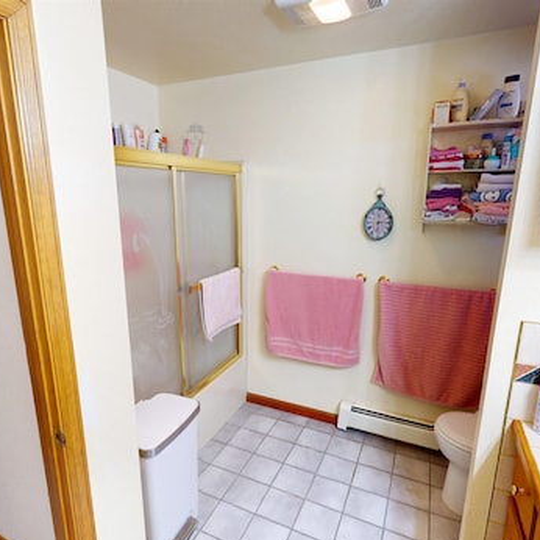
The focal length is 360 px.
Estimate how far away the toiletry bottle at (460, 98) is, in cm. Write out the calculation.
Opposite edges: (459, 80), (459, 122)
True size ≈ 20.8 cm
Size in the image = 122 - 80 = 42 px
Depth = focal length × true size / size in the image = 360 × 20.8 / 42 = 178.3 cm
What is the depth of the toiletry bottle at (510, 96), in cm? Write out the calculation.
Opposite edges: (514, 74), (507, 118)
True size ≈ 20.7 cm
Size in the image = √((514 - 507)² + (118 - 74)²) = 45 px
Depth = focal length × true size / size in the image = 360 × 20.7 / 45 = 165.6 cm
